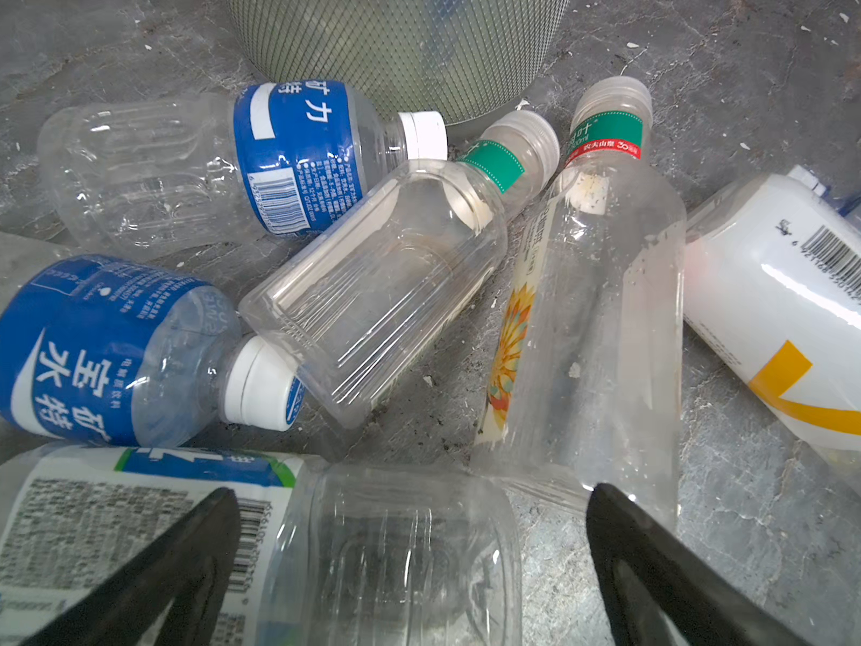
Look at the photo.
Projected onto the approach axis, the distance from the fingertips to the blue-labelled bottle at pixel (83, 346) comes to 3.4 cm.
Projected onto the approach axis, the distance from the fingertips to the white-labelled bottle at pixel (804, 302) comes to 6.2 cm.
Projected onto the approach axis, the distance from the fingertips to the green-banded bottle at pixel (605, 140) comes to 13.0 cm.
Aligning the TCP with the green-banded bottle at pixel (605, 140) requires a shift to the right.
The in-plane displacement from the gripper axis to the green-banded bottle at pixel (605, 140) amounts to 9.6 cm to the right and 7.6 cm up.
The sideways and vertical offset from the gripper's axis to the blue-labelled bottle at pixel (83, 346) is 10.0 cm to the left and 2.7 cm up.
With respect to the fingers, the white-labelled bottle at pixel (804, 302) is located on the right.
